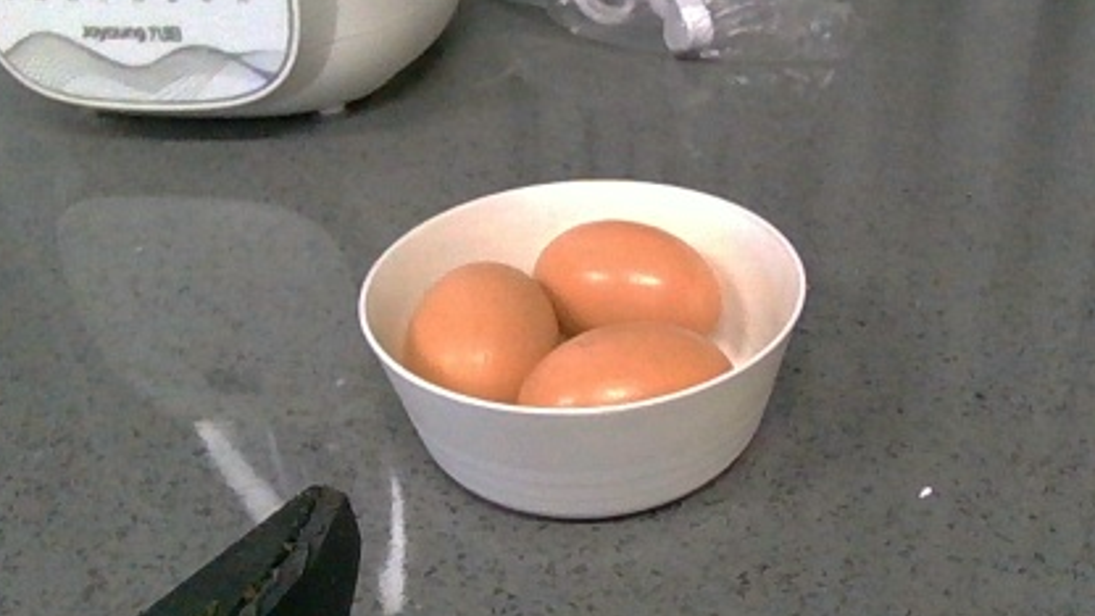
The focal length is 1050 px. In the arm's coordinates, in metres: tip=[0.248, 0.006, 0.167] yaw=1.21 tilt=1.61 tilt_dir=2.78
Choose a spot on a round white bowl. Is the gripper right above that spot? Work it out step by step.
Round white bowl: pixel (588, 430)
Where the gripper would land: below the image
Offset right in the image ≈ -0.030 m
Offset up in the image ≈ 0.115 m
Image right, in the arm's axes = (cos(yaw), sin(yaw)) = (cos(1.21), sin(1.21)) = (0.353, 0.936)
Image up, in the arm's axes = (-sin(yaw), cos(yaw)) = (-0.936, 0.353)
Move = offset right · image right + offset up · image up = -0.030 · (0.353, 0.936) + 0.115 · (-0.936, 0.353) = (-0.118, 0.013) m
Goal = tip + move = (0.248, 0.006) + (-0.118, 0.013) = (0.130, 0.019) m
Distance to move = √((-0.118)² + 0.013²) = 0.119 m
Lined up (within 0.02 m)? 0.119 ≥ 0.02, so no
